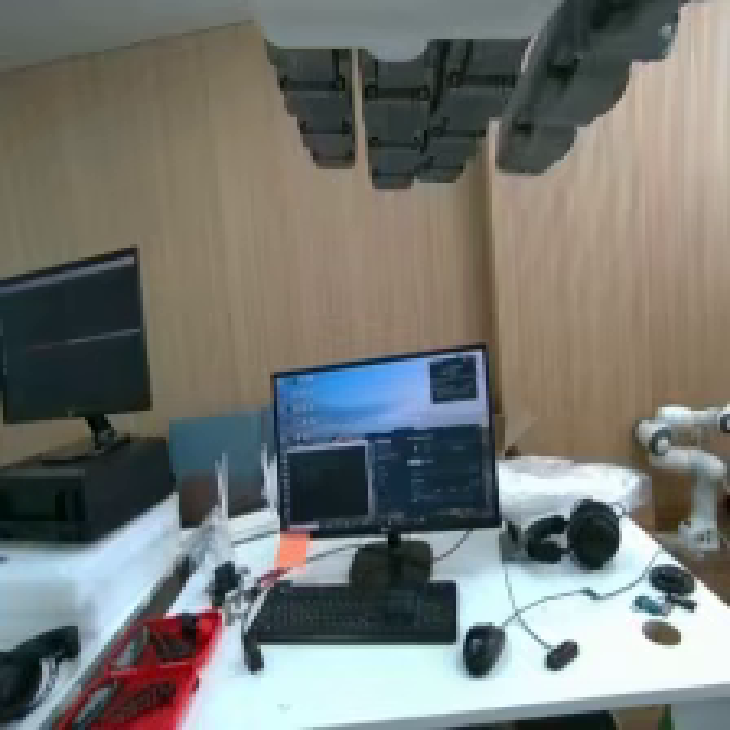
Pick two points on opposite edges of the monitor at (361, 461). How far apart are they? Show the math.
Physical size ≈ 53.5 cm
Edge pixels: (277, 468), (492, 451)
Size in pixels = sqrt((492 - 277)^2 + (468 - 451)^2) = 216 px
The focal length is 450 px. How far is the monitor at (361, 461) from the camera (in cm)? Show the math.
Distance from the camera = focal length * physical size / size in pixels = 450 * 53.5 / 216 = 111.5 cm
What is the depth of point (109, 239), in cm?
284.4
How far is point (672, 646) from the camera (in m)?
0.769
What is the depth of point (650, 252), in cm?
250.3
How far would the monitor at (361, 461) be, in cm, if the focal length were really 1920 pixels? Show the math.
Distance from the camera = focal length * physical size / size in pixels = 1920 * 53.5 / 216 = 475.6 cm
